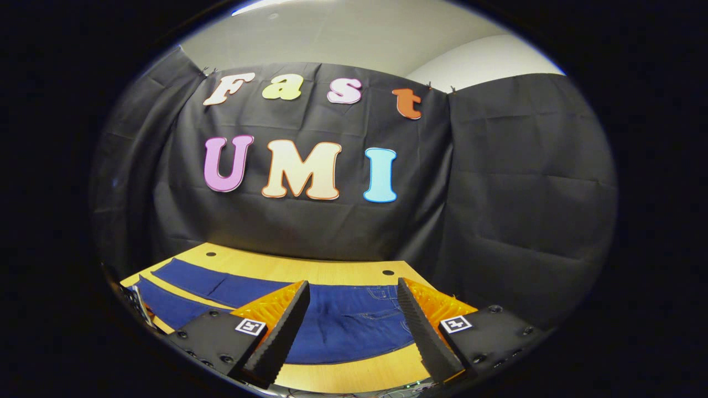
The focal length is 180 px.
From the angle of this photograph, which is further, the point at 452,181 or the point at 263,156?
the point at 452,181

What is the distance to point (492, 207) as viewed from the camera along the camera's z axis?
0.67 m

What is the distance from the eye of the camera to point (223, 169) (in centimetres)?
57.8

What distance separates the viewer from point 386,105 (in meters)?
0.75

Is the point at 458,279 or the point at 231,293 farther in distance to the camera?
the point at 458,279

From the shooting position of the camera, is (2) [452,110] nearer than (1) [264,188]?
No

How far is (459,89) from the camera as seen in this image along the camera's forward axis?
752mm

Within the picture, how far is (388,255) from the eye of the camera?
2.882 ft

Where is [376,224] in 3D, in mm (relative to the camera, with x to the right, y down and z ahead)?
(101, 112, 801)

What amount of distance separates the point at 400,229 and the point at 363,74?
3.175 feet

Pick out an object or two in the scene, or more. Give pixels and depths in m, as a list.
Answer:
- table [310, 270]: 0.667 m
- jeans [354, 320]: 0.373 m
- black cloth wall [498, 193]: 0.637 m

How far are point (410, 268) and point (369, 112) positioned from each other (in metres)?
0.87

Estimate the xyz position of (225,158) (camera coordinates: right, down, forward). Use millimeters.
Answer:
(-543, -212, 577)

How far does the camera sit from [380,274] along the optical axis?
2.313 ft

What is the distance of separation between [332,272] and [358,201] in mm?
362

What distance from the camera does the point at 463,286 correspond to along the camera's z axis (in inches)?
29.28

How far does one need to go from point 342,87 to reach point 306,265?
37.97 inches

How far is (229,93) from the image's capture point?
0.54 meters
